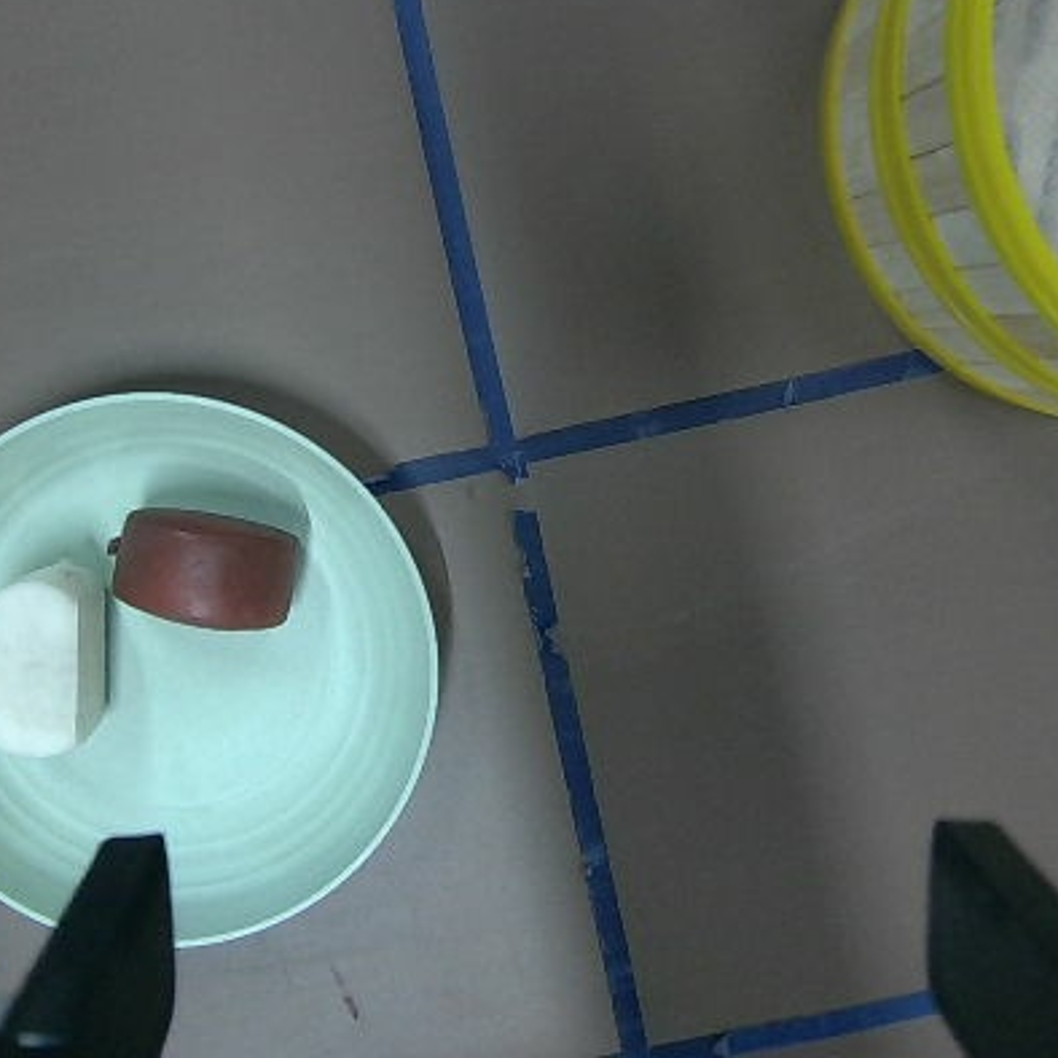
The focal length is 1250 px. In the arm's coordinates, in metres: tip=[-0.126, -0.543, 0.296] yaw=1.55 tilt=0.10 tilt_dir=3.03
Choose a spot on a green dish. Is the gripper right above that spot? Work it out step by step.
Green dish: at (267, 750)
Going straight down, the gripper lands at: (479, 557)
Gap right in the picture ≈ -0.081 m
Gap up in the picture ≈ -0.071 m
Picture right, in the arm's axes = (cos(yaw), sin(yaw)) = (cos(1.55), sin(1.55)) = (0.021, 1.000)
Picture up, in the arm's axes = (-sin(yaw), cos(yaw)) = (-1.000, 0.021)
Move = gap right · picture right + gap up · picture up = -0.081 · (0.021, 1.000) + (-0.071) · (-1.000, 0.021) = (0.069, -0.082) m
New position = tip + move = (-0.126, -0.543) + (0.069, -0.082) = (-0.057, -0.625) m
Distance to move = √(0.069² + (-0.082)²) = 0.107 m
Lined up (within 0.02 m)? 0.107 ≥ 0.02, so no
